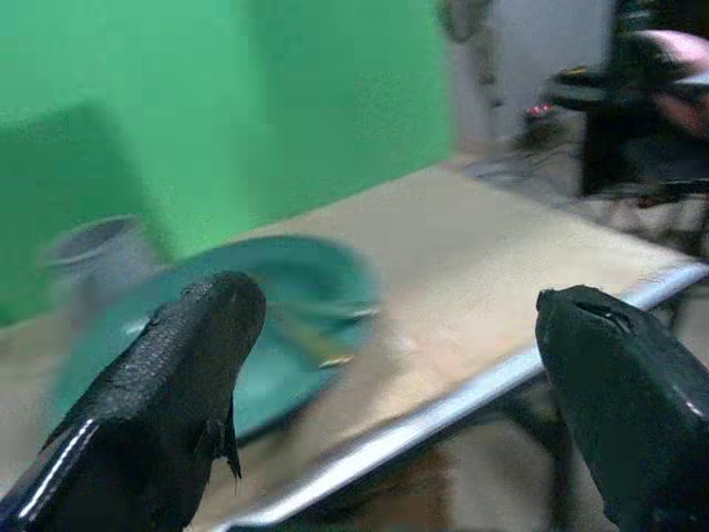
Query: What is the range offset of the spot at pixel (1, 461) behind the spot at pixel (289, 511)? Spell it out.
Result: Seventy-three millimetres.
Query: Which sits further from the lens, the spot at pixel (332, 471) or the spot at pixel (139, 217)?
Result: The spot at pixel (139, 217).
Query: The spot at pixel (670, 392) — depth? Spell it out.
Result: Sixty-one millimetres.
Query: Based on this photo, what's the distance between the spot at pixel (201, 486) and the spot at pixel (1, 461)? Spell it out.
Result: Three hundred twenty-three millimetres.
